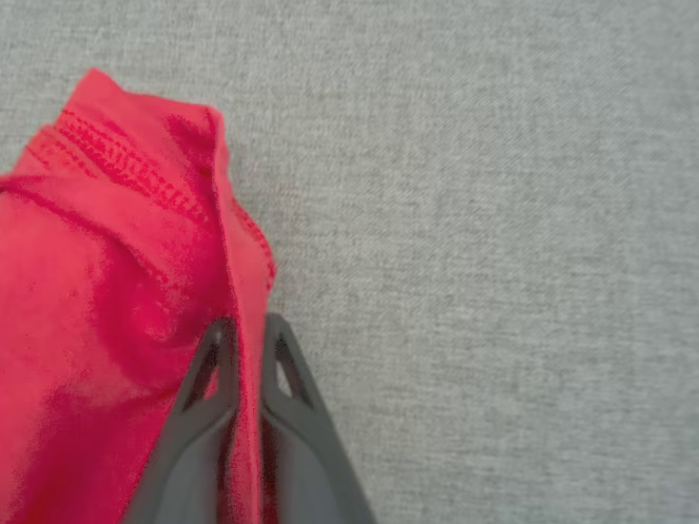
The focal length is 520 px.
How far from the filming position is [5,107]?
0.140m

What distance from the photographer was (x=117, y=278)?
0.351 ft

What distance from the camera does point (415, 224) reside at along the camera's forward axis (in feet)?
0.474

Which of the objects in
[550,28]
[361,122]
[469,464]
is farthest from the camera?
[550,28]

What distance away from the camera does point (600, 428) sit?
0.440 feet

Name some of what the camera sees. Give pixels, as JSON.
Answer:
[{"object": "garment", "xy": [28, 332]}]

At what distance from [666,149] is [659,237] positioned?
0.089 feet

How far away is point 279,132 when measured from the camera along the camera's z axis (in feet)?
0.486

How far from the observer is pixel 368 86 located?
157 millimetres

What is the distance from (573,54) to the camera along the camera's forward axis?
171 millimetres

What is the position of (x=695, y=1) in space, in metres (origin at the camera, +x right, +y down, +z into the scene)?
(0.104, -0.080, 0.186)

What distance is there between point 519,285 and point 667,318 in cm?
3.6

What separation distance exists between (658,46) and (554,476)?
12.9 centimetres

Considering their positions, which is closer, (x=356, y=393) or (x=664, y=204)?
(x=356, y=393)

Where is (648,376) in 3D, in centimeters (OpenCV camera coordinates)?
(7.0, 2.8, 14.0)

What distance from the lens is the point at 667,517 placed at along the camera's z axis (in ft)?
0.428

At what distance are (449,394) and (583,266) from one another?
49mm

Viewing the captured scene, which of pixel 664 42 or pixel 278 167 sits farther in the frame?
pixel 664 42
